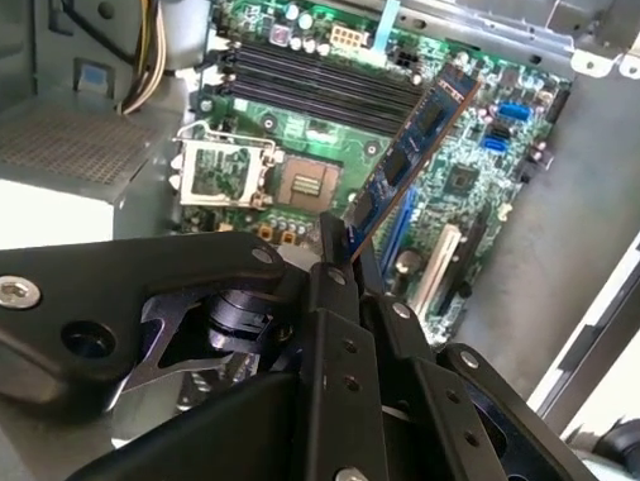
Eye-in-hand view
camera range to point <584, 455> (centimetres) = 53.2
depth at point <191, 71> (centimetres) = 33.1
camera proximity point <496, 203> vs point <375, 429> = point <375, 429>
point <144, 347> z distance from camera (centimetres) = 9.1
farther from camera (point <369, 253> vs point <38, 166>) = point <38, 166>
